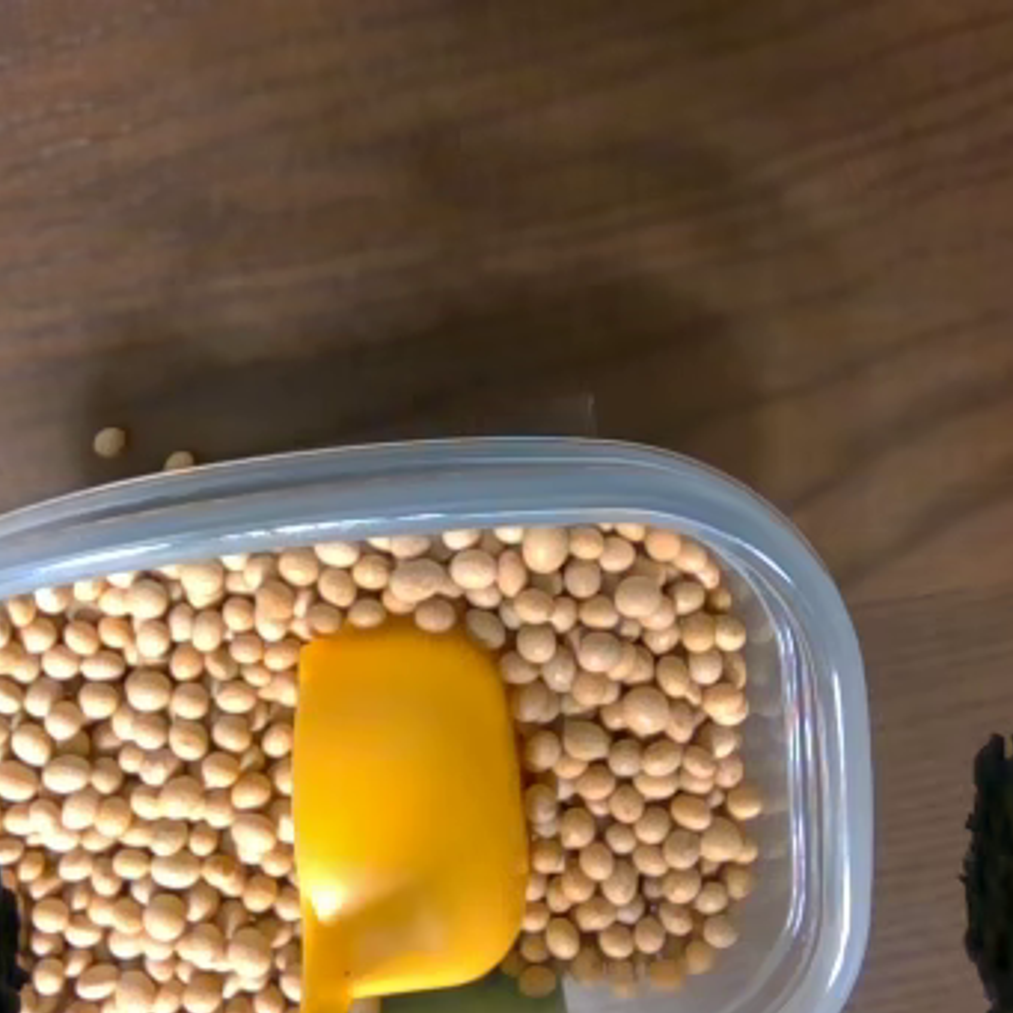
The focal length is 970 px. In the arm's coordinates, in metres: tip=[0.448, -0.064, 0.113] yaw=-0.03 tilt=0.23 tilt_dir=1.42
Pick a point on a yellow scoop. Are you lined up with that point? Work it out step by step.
Yellow scoop: pixel (411, 821)
Spot straight below the gripper: (441, 662)
Offset right in the image ≈ -0.005 m
Offset up in the image ≈ -0.023 m
Image right, in the arm's axes = (cos(yaw), sin(yaw)) = (cos(-0.03), sin(-0.03)) = (1.000, -0.030)
Image up, in the arm's axes = (-sin(yaw), cos(yaw)) = (0.030, 1.000)
Move = offset right · image right + offset up · image up = -0.005 · (1.000, -0.030) + (-0.023) · (0.030, 1.000) = (-0.006, -0.023) m
New position = tip + move = (0.448, -0.064) + (-0.006, -0.023) = (0.442, -0.087) m
Length of the move = √((-0.006)² + (-0.023)²) = 0.024 m
Lined up (within 0.02 m)? 0.024 ≥ 0.02, so no
